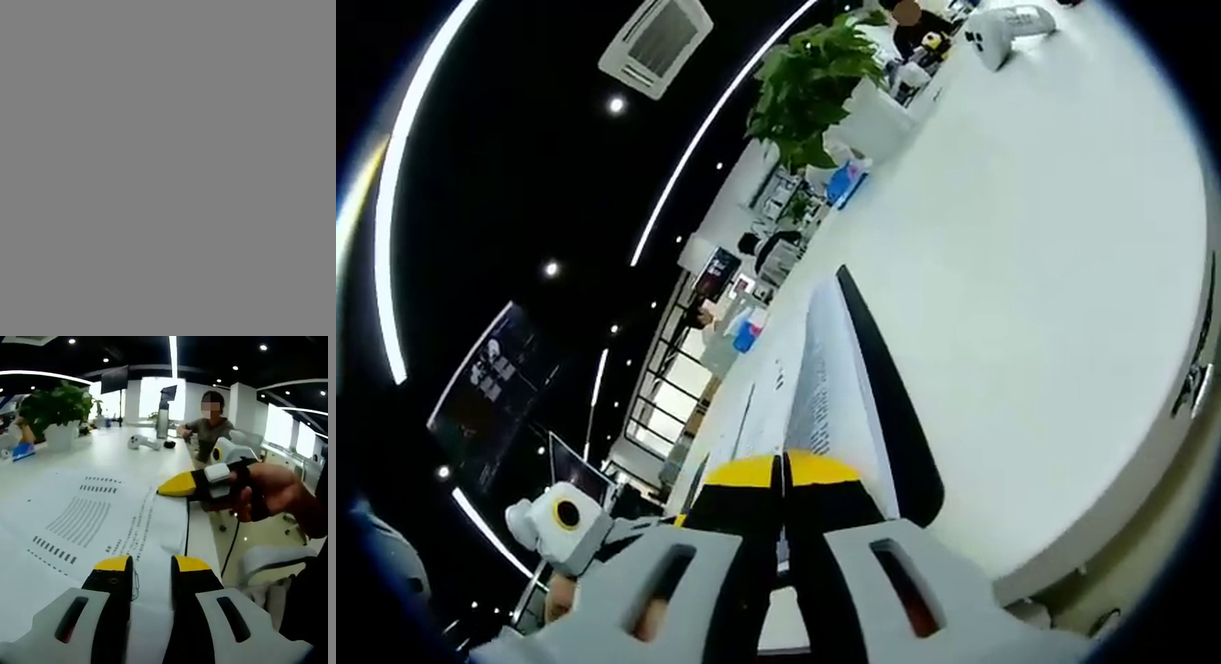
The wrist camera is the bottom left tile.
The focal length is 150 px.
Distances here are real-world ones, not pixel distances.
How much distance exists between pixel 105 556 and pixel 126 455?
0.388m

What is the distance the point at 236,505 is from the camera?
20.5 centimetres

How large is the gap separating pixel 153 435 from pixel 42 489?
2.693ft

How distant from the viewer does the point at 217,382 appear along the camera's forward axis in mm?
3733

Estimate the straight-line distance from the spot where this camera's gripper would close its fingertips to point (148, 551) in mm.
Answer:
7

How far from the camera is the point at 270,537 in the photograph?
1383mm

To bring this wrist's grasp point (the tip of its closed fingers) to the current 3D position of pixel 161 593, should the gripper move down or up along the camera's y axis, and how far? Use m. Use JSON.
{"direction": "down", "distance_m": 0.027}

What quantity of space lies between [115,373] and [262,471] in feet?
6.943

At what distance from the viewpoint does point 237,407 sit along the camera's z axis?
355.0 centimetres

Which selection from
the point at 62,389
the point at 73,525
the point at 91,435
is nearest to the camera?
the point at 73,525

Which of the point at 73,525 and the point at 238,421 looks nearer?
the point at 73,525

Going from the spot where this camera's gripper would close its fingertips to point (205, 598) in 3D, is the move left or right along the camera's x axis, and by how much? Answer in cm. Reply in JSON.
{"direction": "right", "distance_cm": 3.6}

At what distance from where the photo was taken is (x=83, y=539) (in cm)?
12.8

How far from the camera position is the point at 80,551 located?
4.52 inches

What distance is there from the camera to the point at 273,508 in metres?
0.179

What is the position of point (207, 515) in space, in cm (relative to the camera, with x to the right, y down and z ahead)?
(6.6, 2.3, 21.1)

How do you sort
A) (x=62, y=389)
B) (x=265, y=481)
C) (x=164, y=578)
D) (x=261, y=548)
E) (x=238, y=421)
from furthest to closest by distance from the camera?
(x=238, y=421)
(x=62, y=389)
(x=261, y=548)
(x=265, y=481)
(x=164, y=578)

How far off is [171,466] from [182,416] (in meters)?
5.165

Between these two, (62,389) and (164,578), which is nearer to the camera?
(164,578)

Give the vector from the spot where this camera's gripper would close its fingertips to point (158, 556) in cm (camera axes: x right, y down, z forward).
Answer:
(1.1, 0.6, 0.3)

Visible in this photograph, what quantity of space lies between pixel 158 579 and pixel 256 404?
18.607ft

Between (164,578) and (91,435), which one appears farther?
(91,435)

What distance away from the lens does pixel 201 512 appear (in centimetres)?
21.6

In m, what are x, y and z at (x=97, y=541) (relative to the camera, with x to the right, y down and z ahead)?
(-0.066, 0.043, 0.129)

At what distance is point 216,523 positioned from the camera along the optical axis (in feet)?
5.055

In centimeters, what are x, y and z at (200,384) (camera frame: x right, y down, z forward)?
(151.1, -428.4, 400.8)

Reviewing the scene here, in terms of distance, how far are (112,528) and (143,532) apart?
3.4 cm
